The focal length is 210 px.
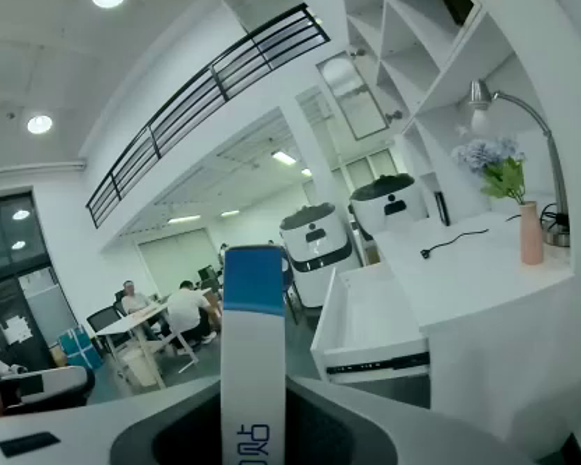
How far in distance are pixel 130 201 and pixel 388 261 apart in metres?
4.273

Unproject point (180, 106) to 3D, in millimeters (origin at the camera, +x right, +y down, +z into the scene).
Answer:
(-1607, -2022, 2852)

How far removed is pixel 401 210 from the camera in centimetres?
151.4

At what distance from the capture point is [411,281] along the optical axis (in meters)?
0.521

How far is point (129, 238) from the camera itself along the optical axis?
4.798 meters

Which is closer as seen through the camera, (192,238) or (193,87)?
(193,87)

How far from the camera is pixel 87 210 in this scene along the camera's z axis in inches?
154.00

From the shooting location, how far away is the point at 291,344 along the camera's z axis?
5.618 ft

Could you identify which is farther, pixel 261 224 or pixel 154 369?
pixel 261 224

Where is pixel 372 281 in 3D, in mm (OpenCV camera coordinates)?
(359, 203, 890)

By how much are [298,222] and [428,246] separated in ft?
3.637

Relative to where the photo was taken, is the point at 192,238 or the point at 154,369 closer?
the point at 154,369

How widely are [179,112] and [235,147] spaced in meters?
1.065

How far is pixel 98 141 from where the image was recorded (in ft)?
11.619

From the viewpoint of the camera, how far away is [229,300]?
79mm

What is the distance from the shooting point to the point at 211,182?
431.9 cm

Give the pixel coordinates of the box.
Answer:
(254, 337)

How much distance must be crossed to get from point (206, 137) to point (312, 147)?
1.445 metres
